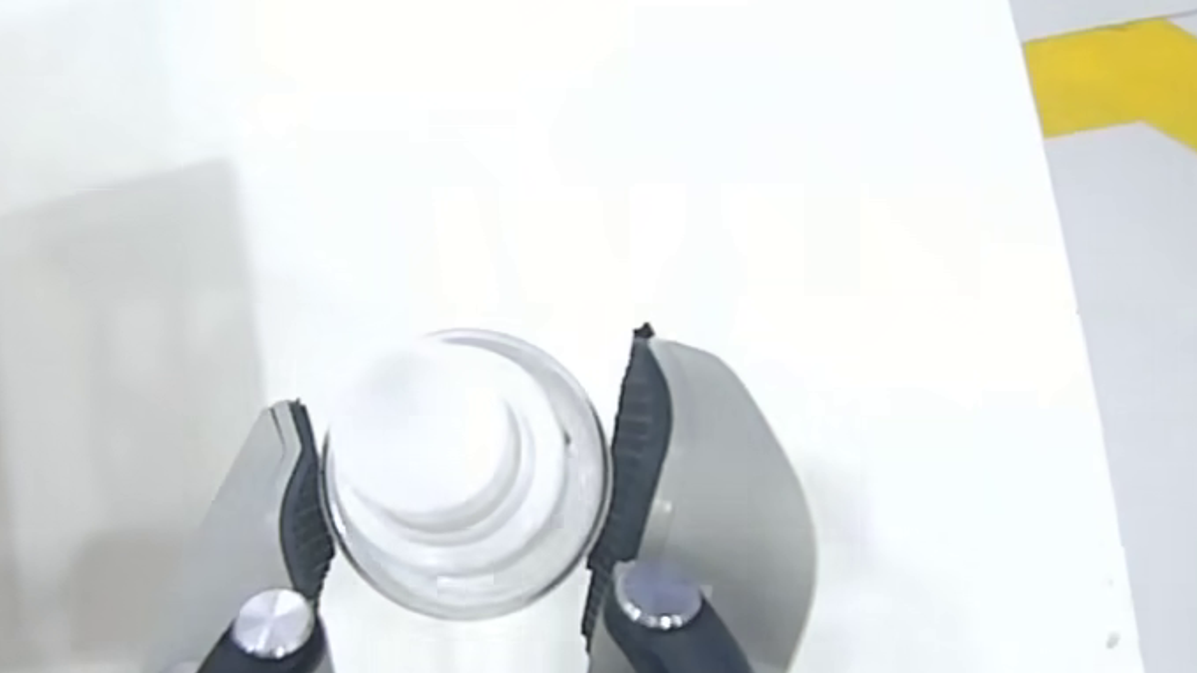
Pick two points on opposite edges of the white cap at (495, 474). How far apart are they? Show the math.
Real size ≈ 3.5 cm
Edge pixels: (327, 474), (605, 474)
Apparent size = 605 - 327 = 278 px
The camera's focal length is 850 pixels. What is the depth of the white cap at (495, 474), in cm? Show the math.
Depth = focal length · real size / apparent size = 850 · 3.5 / 278 = 10.7 cm
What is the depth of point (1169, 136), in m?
0.729
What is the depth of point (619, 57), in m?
0.255
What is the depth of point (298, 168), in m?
0.274
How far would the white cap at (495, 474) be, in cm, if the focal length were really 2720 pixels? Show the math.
Depth = focal length · real size / apparent size = 2720 · 3.5 / 278 = 34.2 cm
